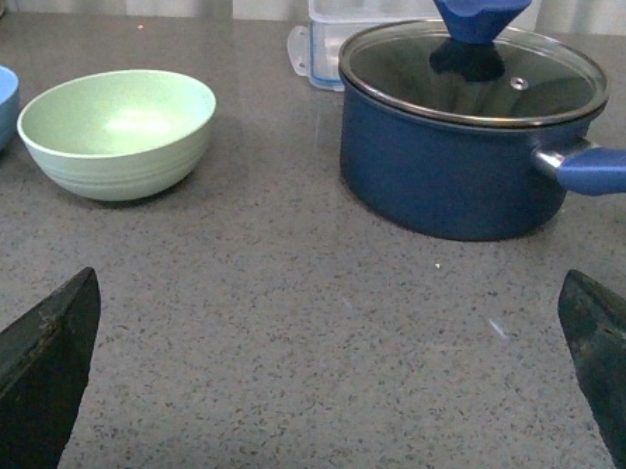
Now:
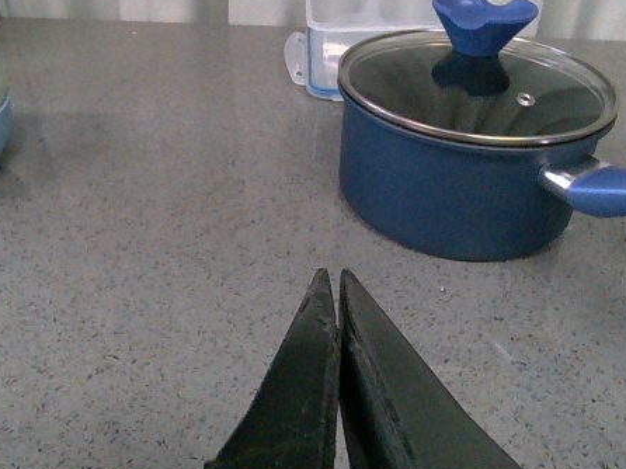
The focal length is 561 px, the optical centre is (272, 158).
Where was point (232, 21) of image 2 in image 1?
[236, 16]
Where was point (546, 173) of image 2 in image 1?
[539, 153]
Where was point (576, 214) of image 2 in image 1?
[568, 195]
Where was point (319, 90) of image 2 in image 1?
[321, 81]
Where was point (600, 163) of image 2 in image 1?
[591, 145]
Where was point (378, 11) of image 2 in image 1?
[379, 5]
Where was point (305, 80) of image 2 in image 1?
[307, 71]
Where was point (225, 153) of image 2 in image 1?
[229, 140]
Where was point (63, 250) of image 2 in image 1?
[74, 230]
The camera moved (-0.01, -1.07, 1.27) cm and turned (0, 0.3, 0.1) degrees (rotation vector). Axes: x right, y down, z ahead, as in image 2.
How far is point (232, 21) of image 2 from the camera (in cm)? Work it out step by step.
Same point in image 1: (236, 16)
Lens distortion: small
Corrected for the turn = (236, 16) rotated by (0, -0.3, -0.1) degrees = (233, 16)
Disparity in y = 16 - 21 = -5 px, too small to triangulate
Depth ≈ 72.8 cm
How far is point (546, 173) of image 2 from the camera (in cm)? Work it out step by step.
Same point in image 1: (539, 153)
Lens distortion: small
Corrected for the turn = (539, 153) rotated by (0, -0.3, -0.1) degrees = (535, 153)
Disparity in y = 153 - 173 = -20 px
Pixels from centre = 153 - 158 = -5 px
Depth = (focal length × move down - pixels from centre × move ahead) / disparity = (561 × (-1.07) - (-5) × 1.27) / (-20) = (-600.27 - (-6.35)) / (-20) = -593.92 / (-20) = 29.7 cm
